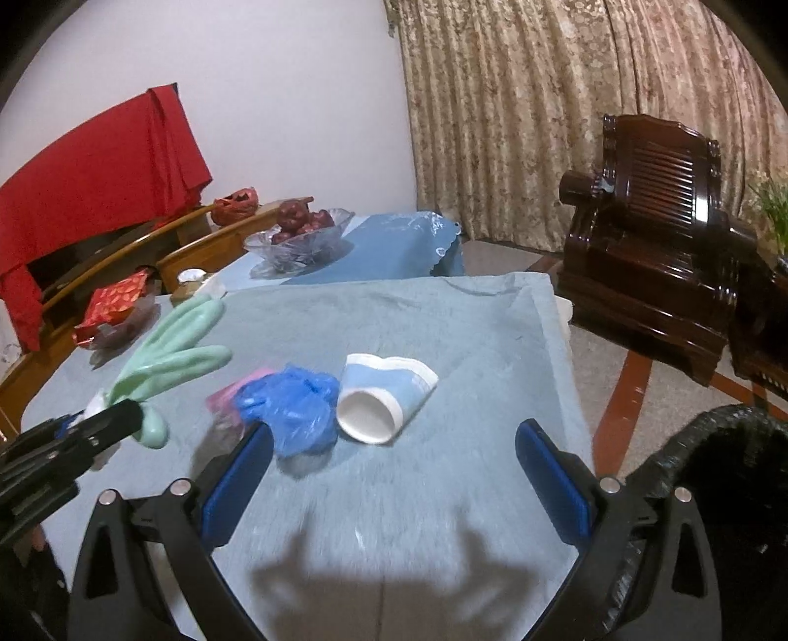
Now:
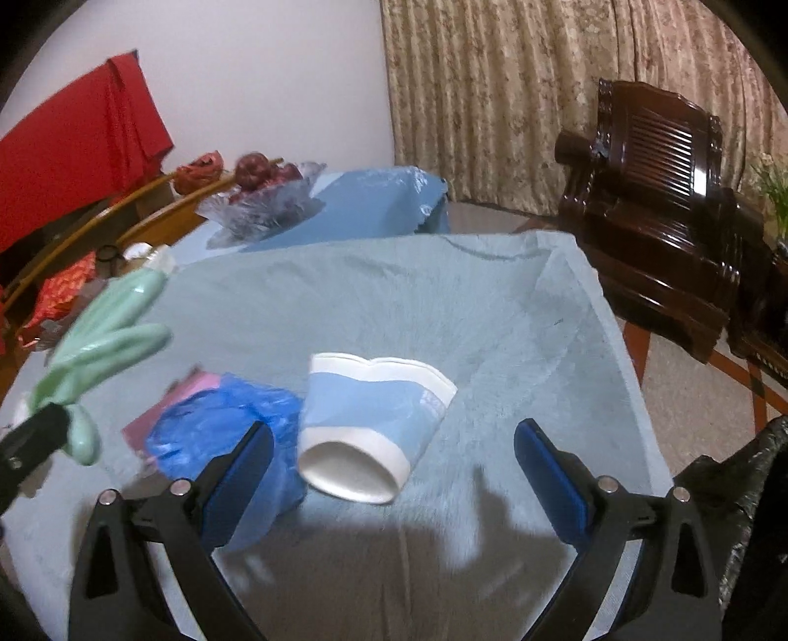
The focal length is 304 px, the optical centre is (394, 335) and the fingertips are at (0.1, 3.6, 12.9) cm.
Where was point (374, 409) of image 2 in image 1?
[384, 381]
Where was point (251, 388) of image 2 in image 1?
[307, 371]
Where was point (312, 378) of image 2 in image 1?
[347, 367]
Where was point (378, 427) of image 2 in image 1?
[388, 388]
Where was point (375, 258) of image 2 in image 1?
[392, 293]
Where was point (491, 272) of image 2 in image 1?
[476, 304]
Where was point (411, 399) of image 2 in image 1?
[407, 379]
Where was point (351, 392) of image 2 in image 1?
[370, 375]
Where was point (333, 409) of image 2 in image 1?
[359, 383]
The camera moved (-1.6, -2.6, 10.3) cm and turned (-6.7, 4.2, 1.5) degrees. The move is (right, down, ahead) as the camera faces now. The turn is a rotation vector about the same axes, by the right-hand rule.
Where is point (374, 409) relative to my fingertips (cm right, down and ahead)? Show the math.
Same point in image 1: (384, 381)
Lens distortion: small
With the camera's turn undone = (384, 381) rotated by (6.7, -4.2, -1.5) degrees = (363, 346)
Shift in y = 346 - 409 = -63 px
Pixels from centre = 346 - 335 = 11 px
Depth = (focal length × move down - pixels from centre × move ahead) / shift = (304 × (-2.6) - 11 × 10.3) / (-63) = (-790.4 - 113.3) / (-63) = -903.7 / (-63) = 14.3 cm
Right of the camera = (x - centre x) × depth / focal length = (374 - 394) × 14.3 / 304 = -0.9 cm
Down from the camera = (y - centre y) × depth / focal length = (409 - 335) × 14.3 / 304 = 3.5 cm
Offset = (right, down, depth) - fingertips = (-0.9, 3.5, 14.3) - (0.1, 3.6, 12.9) = (-1.0, -0.1, 1.4) cm
Would closing now pinch that exact spot? maybe
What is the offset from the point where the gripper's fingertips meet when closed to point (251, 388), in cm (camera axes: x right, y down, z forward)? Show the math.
Same point in image 1: (307, 371)
Lens distortion: small
With the camera's turn undone = (307, 371) rotated by (6.7, -4.2, -1.5) degrees = (284, 338)
Shift in y = 338 - 388 = -50 px
Pixels from centre = 338 - 335 = 3 px
Depth = (focal length × move down - pixels from centre × move ahead) / shift = (304 × (-2.6) - 3 × 10.3) / (-50) = (-790.4 - 30.9) / (-50) = -821.3 / (-50) = 16.4 cm
Right of the camera ≈ -8.5 cm
Down from the camera ≈ 3.1 cm
Offset = (right, down, depth) - fingertips = (-8.5, 3.1, 16.4) - (0.1, 3.6, 12.9) = (-8.6, -0.5, 3.5) cm
Would closing now pinch that exact spot? no
